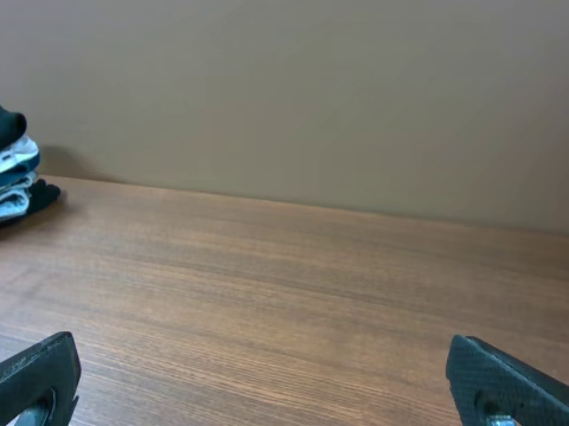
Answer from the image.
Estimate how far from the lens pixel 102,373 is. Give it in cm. 31.7 centimetres
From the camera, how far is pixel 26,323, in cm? 36.7 centimetres
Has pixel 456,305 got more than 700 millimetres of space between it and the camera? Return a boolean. false
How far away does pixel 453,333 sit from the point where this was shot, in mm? 376 millimetres
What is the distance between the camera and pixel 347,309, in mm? 402 millimetres
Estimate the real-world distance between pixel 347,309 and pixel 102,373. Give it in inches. 9.4 inches
